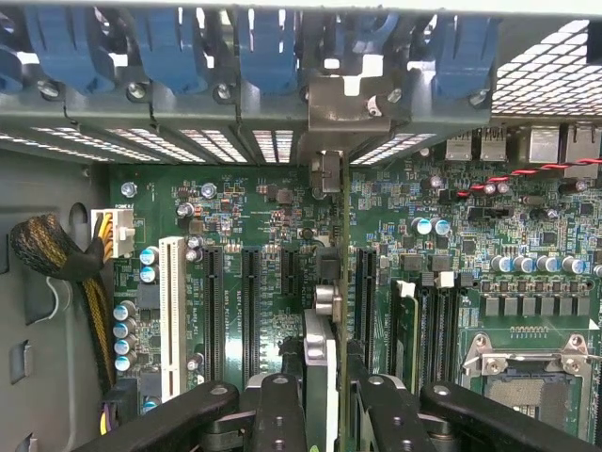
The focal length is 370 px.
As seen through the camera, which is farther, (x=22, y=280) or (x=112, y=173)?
(x=112, y=173)

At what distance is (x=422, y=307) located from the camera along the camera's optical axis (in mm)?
201

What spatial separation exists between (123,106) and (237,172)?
0.359ft

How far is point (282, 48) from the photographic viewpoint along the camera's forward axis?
74 millimetres

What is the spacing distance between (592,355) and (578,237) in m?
0.067

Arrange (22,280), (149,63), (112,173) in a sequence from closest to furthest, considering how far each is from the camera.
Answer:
(149,63)
(22,280)
(112,173)

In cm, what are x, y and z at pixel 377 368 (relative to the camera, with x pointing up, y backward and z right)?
(-7.6, -20.4, 4.3)

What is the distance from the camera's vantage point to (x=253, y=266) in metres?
0.197

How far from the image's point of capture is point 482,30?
0.232 ft

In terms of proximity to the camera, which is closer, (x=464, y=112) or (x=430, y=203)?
(x=464, y=112)

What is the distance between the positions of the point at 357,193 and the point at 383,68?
0.371 ft

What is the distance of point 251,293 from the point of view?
0.199m

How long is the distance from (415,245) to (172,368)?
0.143m

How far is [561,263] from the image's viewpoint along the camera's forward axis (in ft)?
0.672

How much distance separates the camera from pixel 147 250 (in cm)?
19.0

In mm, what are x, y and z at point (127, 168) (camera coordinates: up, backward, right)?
(33, -193, -90)

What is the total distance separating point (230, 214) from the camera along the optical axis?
197mm

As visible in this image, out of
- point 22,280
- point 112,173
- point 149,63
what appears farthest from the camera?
point 112,173

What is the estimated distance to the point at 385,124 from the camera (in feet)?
0.305

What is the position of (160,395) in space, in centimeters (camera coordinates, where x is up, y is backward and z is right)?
(-8.8, -19.7, -7.5)

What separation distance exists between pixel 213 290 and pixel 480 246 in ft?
0.482

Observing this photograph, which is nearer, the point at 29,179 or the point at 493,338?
the point at 29,179
